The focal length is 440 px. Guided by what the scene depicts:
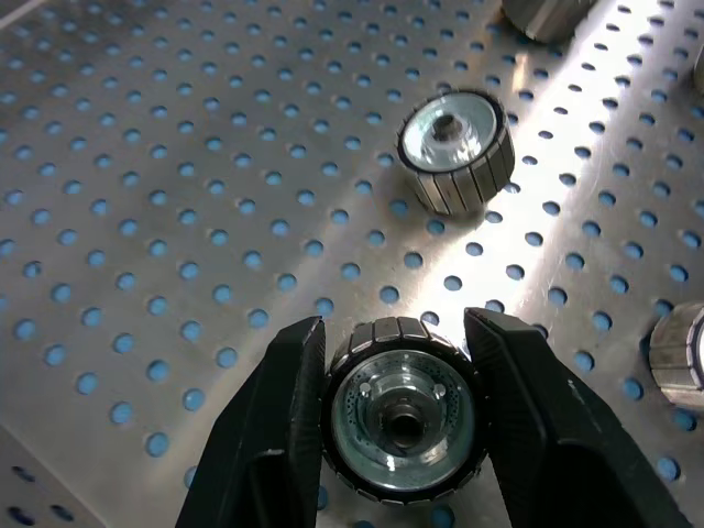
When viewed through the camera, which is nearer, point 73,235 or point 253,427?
point 253,427

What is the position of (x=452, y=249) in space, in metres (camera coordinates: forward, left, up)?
(0.164, -0.037, 0.007)

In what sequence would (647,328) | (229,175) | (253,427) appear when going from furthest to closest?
(229,175) > (647,328) > (253,427)

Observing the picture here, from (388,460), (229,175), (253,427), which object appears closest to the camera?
(253,427)

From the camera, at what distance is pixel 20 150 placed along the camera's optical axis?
7.64 inches

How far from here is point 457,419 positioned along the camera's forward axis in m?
0.09

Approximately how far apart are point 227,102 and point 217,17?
0.06 meters

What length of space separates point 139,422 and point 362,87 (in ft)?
0.54

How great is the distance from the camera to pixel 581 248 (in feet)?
0.53

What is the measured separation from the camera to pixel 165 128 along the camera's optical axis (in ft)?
0.65

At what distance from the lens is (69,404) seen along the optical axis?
0.14 m

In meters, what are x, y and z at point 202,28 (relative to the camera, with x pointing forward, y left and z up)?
(0.223, 0.079, 0.125)

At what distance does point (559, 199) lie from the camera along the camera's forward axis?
170 mm

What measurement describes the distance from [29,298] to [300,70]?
15.1cm

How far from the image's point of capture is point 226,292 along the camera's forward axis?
0.16 metres

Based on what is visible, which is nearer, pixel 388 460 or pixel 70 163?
pixel 388 460

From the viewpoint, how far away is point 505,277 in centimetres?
15.8

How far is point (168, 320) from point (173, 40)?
0.15 meters

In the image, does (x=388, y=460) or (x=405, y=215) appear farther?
(x=405, y=215)

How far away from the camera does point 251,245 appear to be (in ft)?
0.56

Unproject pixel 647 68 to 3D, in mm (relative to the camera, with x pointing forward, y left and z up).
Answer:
(196, -133, 92)

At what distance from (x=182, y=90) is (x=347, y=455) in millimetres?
189

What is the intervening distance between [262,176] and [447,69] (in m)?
0.10
